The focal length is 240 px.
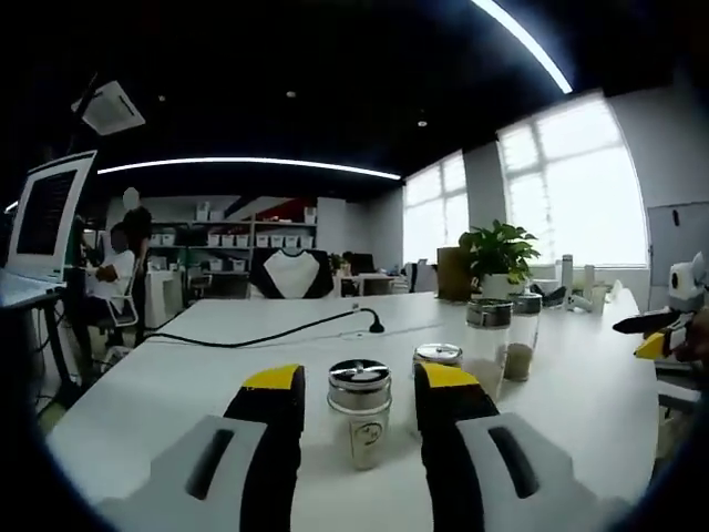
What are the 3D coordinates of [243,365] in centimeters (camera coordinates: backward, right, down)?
(-31.0, -18.9, 16.1)

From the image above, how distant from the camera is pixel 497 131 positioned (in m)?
2.214

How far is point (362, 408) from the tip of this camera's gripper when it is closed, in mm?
44

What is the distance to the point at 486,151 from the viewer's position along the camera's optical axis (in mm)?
2420

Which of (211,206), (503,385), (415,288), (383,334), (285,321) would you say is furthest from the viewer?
(211,206)

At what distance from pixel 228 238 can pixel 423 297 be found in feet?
14.435

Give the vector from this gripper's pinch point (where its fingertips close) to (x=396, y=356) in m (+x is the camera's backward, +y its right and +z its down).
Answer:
(-0.262, 0.061, 0.113)

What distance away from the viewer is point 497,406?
20.1cm

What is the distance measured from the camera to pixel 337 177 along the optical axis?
4603 mm

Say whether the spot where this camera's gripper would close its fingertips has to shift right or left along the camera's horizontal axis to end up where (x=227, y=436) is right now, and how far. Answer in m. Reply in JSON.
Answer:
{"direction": "left", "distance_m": 0.038}

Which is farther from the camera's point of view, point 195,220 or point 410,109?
point 195,220

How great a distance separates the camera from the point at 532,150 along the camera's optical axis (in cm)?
185.6

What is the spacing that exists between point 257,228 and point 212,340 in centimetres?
455.6

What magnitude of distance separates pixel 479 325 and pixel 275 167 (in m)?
4.532

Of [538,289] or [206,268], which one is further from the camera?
[206,268]

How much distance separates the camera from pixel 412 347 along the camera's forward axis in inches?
16.99

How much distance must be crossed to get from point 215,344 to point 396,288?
101.26 inches

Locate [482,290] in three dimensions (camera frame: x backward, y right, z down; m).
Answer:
(-0.926, 0.524, 0.121)

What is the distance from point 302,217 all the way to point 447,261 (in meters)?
4.243

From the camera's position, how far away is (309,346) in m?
0.429

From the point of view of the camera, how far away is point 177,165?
10.090 ft

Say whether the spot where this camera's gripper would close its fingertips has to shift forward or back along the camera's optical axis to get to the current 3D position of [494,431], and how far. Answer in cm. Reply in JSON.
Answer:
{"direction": "back", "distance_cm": 8.0}

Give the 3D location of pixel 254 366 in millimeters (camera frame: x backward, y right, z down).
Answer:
(-313, -170, 161)

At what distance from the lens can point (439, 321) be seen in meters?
0.628

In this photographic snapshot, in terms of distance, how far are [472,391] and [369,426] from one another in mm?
95

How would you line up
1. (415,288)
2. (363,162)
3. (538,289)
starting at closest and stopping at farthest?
(538,289), (415,288), (363,162)

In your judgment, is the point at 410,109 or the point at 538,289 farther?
the point at 410,109
